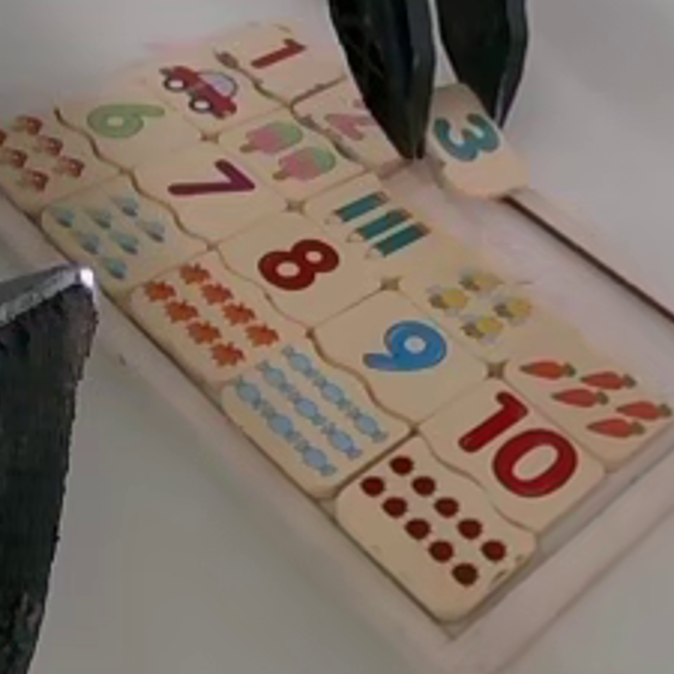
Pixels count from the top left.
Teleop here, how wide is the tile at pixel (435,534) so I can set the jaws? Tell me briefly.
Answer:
0.036 m or so.
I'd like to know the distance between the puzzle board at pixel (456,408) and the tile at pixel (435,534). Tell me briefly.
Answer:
They're about 0.035 m apart.
